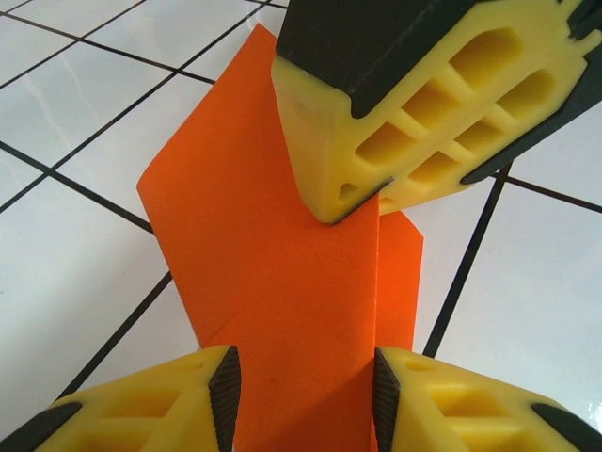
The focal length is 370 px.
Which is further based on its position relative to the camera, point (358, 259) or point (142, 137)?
point (142, 137)

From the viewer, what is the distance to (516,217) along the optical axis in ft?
0.505

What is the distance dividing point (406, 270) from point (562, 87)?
0.277 feet

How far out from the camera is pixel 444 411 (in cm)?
7.3

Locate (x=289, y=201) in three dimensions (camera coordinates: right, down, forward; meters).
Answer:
(-0.003, -0.008, 0.116)

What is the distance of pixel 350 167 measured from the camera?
79 mm

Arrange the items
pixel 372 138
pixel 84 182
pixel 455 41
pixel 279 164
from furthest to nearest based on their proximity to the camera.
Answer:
pixel 84 182 > pixel 279 164 > pixel 372 138 > pixel 455 41

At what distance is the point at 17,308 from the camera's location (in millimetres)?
147

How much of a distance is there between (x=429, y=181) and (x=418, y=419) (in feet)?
0.179

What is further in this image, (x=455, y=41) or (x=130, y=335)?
(x=130, y=335)

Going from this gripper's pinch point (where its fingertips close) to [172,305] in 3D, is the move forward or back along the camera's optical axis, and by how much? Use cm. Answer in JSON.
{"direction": "forward", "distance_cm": 4.9}

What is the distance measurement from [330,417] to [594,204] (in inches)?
5.68

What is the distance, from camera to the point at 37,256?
16.1cm

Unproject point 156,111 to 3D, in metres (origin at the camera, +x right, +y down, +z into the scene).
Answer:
(-0.083, -0.068, 0.216)

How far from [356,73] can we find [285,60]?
0.082 feet

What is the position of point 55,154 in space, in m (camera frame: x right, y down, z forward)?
(-0.132, -0.040, 0.200)

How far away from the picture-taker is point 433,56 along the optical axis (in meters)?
0.061

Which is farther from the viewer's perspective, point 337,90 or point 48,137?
point 48,137

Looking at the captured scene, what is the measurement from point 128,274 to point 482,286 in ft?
0.457

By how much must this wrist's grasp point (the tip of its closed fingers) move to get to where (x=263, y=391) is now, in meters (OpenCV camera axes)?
(-0.011, 0.011, 0.010)

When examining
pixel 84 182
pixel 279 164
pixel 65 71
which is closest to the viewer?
pixel 279 164

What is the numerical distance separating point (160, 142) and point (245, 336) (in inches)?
5.10

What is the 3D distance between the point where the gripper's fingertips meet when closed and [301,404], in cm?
1.1

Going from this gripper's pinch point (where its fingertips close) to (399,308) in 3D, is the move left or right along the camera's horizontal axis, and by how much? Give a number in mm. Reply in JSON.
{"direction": "right", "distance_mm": 35}

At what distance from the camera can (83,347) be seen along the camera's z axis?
136 mm

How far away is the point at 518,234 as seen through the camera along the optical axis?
0.490 feet

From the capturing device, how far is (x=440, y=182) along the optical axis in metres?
0.092
